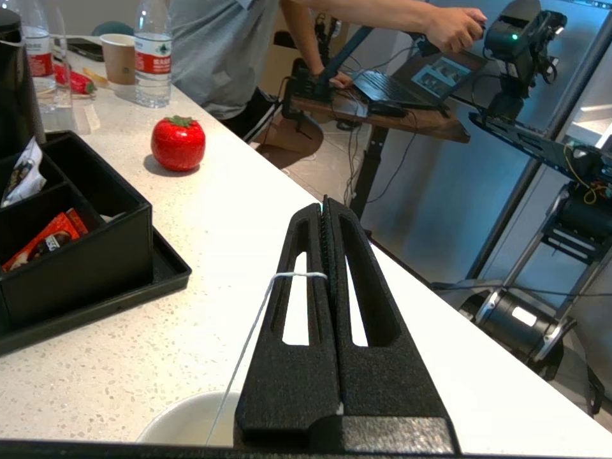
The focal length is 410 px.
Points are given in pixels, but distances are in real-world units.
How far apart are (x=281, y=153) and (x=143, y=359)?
1211 mm

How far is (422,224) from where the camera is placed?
5.625 ft

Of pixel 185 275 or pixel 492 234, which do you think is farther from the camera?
pixel 492 234

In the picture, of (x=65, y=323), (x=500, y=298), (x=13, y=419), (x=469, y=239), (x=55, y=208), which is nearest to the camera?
(x=13, y=419)

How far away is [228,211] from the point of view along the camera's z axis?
0.521 metres

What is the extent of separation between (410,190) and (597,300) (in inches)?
29.15

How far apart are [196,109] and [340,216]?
75.1 centimetres

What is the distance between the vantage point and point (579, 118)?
1.297m

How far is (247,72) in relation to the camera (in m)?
1.256

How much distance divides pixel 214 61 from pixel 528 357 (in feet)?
3.721

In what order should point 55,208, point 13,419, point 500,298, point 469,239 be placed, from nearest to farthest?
point 13,419, point 55,208, point 500,298, point 469,239

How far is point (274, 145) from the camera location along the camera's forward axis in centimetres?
144.2

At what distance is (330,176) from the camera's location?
2.455 meters

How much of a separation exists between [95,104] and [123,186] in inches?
18.76

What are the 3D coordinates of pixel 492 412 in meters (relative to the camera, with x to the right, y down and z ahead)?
(0.153, 0.151, 0.342)

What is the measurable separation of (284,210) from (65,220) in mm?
265

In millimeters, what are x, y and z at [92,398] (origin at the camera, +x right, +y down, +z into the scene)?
(-154, 122, 290)

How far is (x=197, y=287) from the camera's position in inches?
15.80

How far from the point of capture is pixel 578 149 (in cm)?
97.2

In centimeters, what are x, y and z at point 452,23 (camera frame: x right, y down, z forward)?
(33.3, -46.9, 94.8)

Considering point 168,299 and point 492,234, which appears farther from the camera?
point 492,234

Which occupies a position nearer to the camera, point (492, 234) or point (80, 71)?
point (80, 71)

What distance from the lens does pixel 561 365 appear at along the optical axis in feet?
3.979
